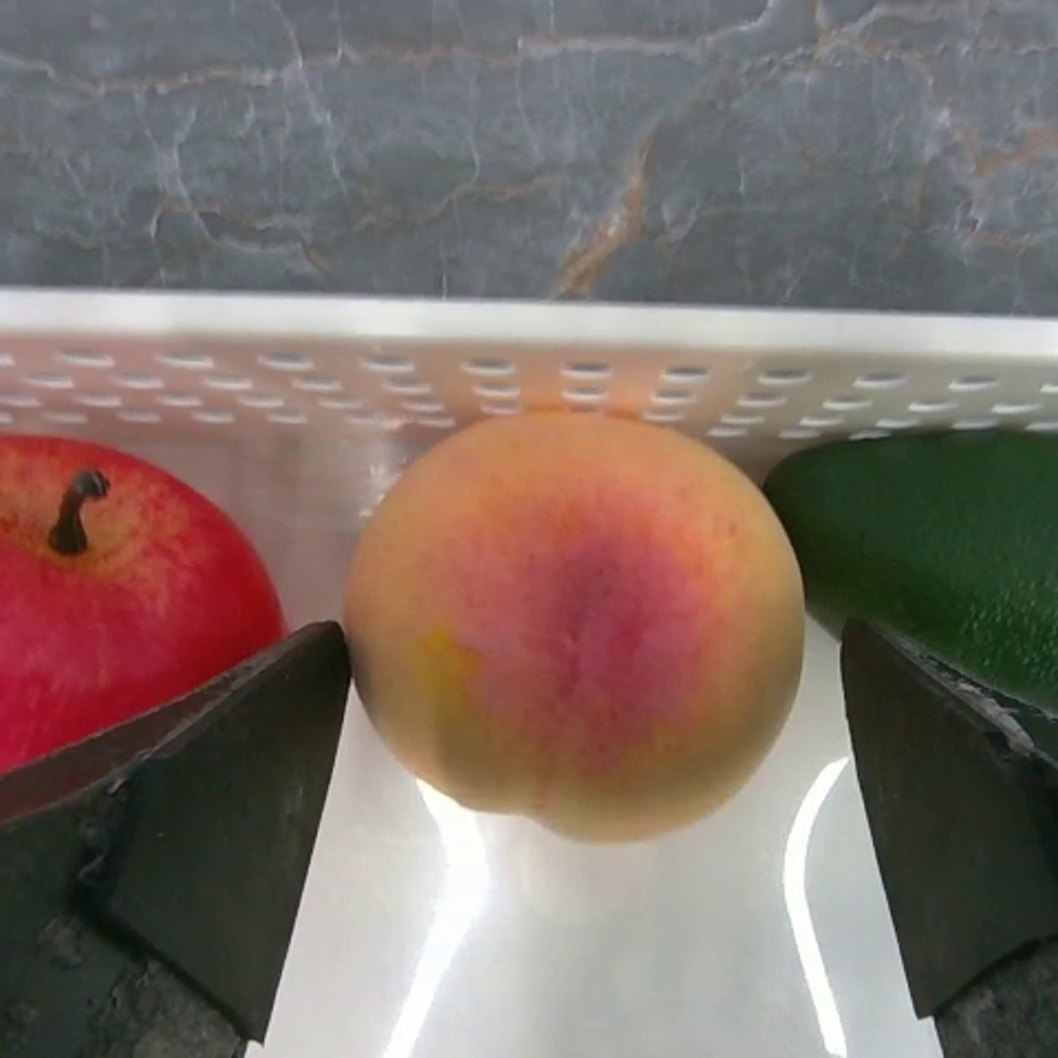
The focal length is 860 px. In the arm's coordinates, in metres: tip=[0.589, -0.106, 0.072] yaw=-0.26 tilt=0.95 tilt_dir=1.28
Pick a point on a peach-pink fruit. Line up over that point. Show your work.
Peach-pink fruit: at (578, 627)
Where the gripper would land: (590, 638)
Error right in the image ≈ -0.003 m
Error up in the image ≈ 0.003 m
Image right, in the arm's axes = (cos(yaw), sin(yaw)) = (cos(-0.26), sin(-0.26)) = (0.966, -0.257)
Image up, in the arm's axes = (-sin(yaw), cos(yaw)) = (0.257, 0.966)
Move = error right × image right + error up × image up = -0.003 × (0.966, -0.257) + 0.003 × (0.257, 0.966) = (-0.002, 0.004) m
Goal = tip + move = (0.589, -0.106) + (-0.002, 0.004) = (0.587, -0.102) m
Length of the move = √((-0.002)² + 0.004²) = 0.004 m
Lined up already (within 0.02 m)? 0.004 < 0.02, so yes
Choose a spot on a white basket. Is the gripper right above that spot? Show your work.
White basket: at (461, 935)
Where the gripper would land: (590, 638)
Error right in the image ≈ -0.028 m
Error up in the image ≈ -0.069 m
Image right, in the arm's axes = (cos(yaw), sin(yaw)) = (cos(-0.26), sin(-0.26)) = (0.966, -0.257)
Image up, in the arm's axes = (-sin(yaw), cos(yaw)) = (0.257, 0.966)
Move = error right × image right + error up × image up = -0.028 × (0.966, -0.257) + (-0.069) × (0.257, 0.966) = (-0.045, -0.059) m
Goal = tip + move = (0.589, -0.106) + (-0.045, -0.059) = (0.544, -0.165) m
Length of the move = √((-0.045)² + (-0.059)²) = 0.074 m
Lined up (within 0.02 m)? 0.074 ≥ 0.02, so no
